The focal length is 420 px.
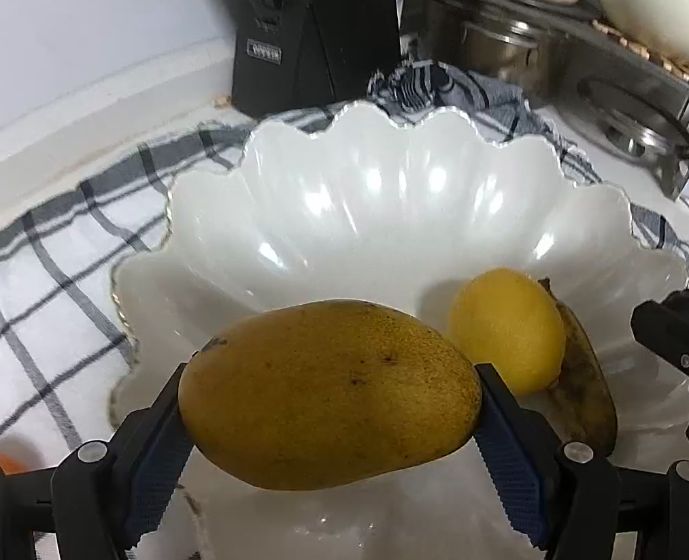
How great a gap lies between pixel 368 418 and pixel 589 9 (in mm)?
508

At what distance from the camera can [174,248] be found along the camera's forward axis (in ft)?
0.600

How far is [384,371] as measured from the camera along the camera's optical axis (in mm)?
94

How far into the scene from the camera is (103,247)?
248mm

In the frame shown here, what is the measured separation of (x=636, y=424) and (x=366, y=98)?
0.355m

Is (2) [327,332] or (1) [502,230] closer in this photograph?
(2) [327,332]

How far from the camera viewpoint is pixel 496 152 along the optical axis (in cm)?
25.6

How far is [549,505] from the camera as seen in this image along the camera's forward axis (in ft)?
0.208

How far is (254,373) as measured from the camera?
0.090 meters

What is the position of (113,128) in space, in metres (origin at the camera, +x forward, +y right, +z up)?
(0.312, -0.204, 0.131)

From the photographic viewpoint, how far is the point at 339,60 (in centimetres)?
32.7

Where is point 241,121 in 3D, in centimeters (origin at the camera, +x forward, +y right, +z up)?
(35.9, -9.5, 14.6)

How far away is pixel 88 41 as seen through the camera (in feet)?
0.838

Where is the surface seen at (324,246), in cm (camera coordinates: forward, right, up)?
(24.6, -1.2, 2.0)

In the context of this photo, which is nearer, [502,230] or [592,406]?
[592,406]

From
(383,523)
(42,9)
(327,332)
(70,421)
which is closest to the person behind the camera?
(327,332)

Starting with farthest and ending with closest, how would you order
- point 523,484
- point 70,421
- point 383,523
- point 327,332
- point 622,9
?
point 622,9, point 70,421, point 383,523, point 327,332, point 523,484

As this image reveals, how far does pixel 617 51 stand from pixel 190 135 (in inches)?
16.05

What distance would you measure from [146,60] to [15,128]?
0.134 m

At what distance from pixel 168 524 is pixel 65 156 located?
0.983 ft

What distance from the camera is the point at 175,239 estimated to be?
0.184 metres

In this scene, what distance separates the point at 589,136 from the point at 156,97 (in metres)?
0.477

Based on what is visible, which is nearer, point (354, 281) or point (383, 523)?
point (383, 523)
